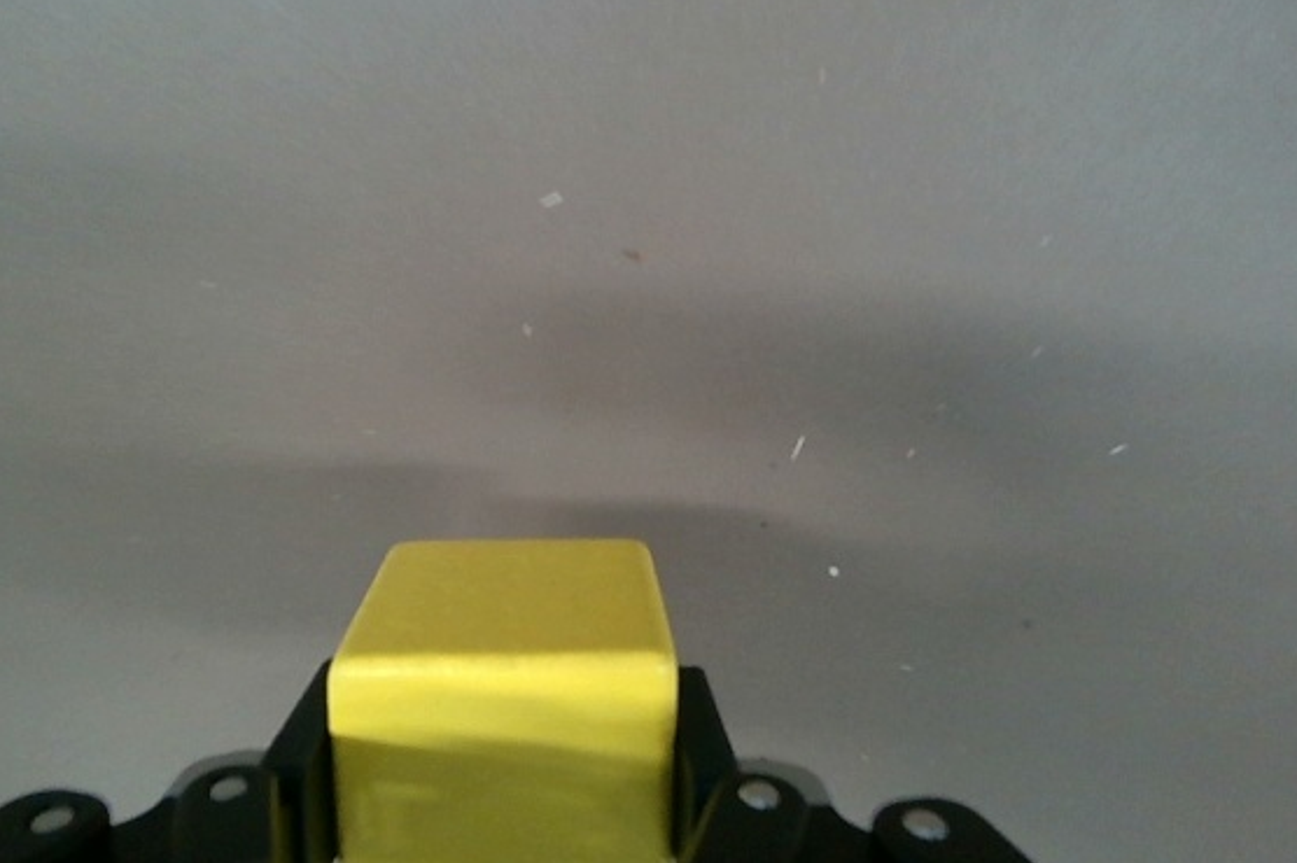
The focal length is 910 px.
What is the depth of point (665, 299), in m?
0.22
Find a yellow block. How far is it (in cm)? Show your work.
Location: (505, 672)
Endpoints: (334, 740), (670, 740)
Size in pixels = 670 − 334 = 336 px
True size ≈ 4.8 cm
Depth = focal length × true size / size in pixels = 910 × 4.8 / 336 = 13.0 cm
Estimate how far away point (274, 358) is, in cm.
22.2
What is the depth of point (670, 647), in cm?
13.4
